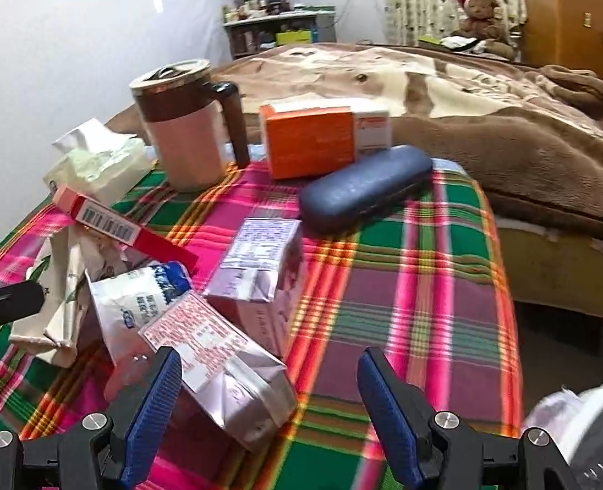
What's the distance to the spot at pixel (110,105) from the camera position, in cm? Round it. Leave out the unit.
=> 137
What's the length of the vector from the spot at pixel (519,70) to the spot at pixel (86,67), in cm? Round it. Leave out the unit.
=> 204
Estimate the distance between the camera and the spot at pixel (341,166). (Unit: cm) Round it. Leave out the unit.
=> 34
